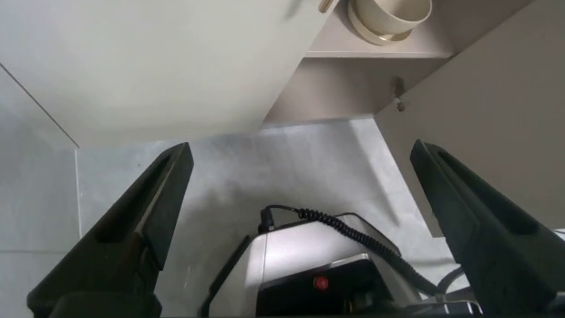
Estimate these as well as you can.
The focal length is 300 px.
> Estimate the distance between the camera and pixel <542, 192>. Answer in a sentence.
The camera is 545 mm from pixel <542, 192>.
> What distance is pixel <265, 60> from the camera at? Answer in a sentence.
It's about 471 mm away.
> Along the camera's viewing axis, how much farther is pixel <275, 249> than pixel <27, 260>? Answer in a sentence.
The gap is 140 mm.
